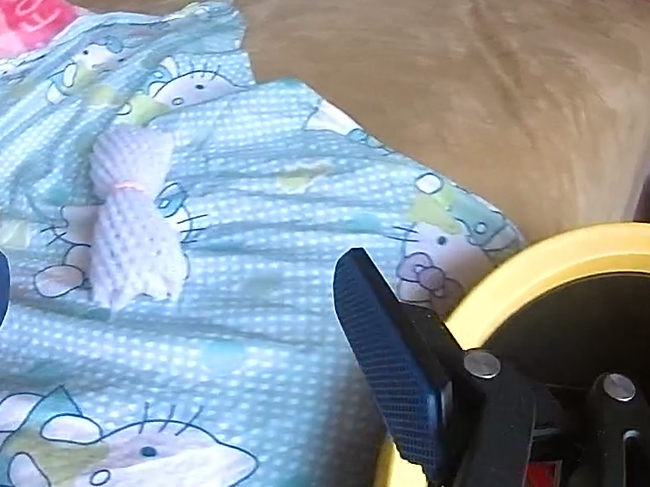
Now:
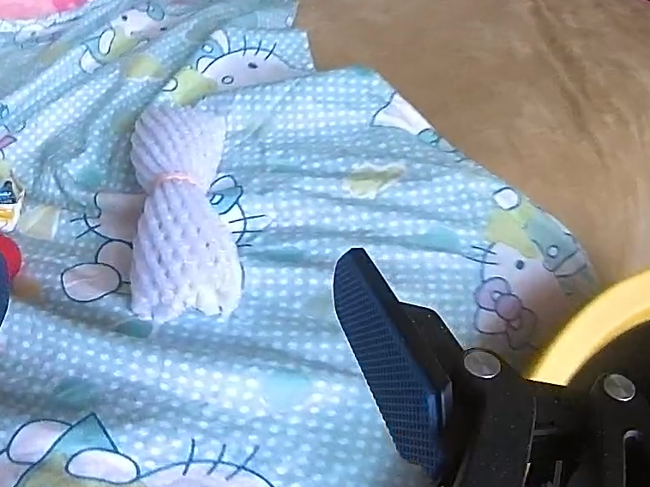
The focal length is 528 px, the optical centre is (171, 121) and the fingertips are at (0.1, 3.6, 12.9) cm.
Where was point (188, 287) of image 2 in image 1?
[135, 275]
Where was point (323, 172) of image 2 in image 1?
[259, 174]
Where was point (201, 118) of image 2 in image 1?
[149, 135]
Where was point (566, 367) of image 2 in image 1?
[479, 324]
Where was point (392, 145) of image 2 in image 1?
[321, 145]
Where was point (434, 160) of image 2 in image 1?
[359, 155]
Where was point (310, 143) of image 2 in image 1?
[249, 150]
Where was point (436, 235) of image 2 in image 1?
[360, 219]
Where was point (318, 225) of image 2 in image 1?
[254, 219]
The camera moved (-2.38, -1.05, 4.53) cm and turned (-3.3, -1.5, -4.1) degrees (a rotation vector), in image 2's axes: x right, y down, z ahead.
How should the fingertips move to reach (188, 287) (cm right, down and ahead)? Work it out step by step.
Match in image 1: (135, 275)
Lens distortion: small
With the camera's turn undone = (135, 275) rotated by (3.3, 1.5, 4.1) degrees = (140, 240)
Shift in x = 140 − 188 = -48 px
Pixels from centre = 140 − 171 = -31 px
Depth = (focal length × move right − pixels from centre × move ahead) / shift = (528 × (-2.38) − (-31) × 4.53) / (-48) = (-1256.64 − (-140.43)) / (-48) = -1116.21 / (-48) = 23.3 cm
Right of the camera ≈ 0.7 cm
Down from the camera ≈ 7.6 cm
Offset = (right, down, depth) − fingertips = (0.7, 7.6, 23.3) − (0.1, 3.6, 12.9) = (0.6, 4.0, 10.4) cm
Between the fingers? no
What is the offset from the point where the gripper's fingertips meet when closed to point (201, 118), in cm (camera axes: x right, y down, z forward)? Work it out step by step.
Match in image 1: (149, 135)
Lens distortion: small
With the camera's turn undone = (149, 135) rotated by (3.3, 1.5, 4.1) degrees = (163, 103)
Shift in x = 163 − 201 = -38 px
Pixels from centre = 163 − 171 = -8 px
Depth = (focal length × move right − pixels from centre × move ahead) / shift = (528 × (-2.38) − (-8) × 4.53) / (-38) = (-1256.64 − (-36.24)) / (-38) = -1220.4 / (-38) = 32.1 cm
Right of the camera = (x − centre x) × depth / focal length = (201 − 171) × 32.1 / 528 = 1.8 cm
Down from the camera = (y − centre y) × depth / focal length = (118 − 121) × 32.1 / 528 = -0.2 cm
Offset = (right, down, depth) − fingertips = (1.8, -0.2, 32.1) − (0.1, 3.6, 12.9) = (1.7, -3.8, 19.2) cm
Between the fingers? no
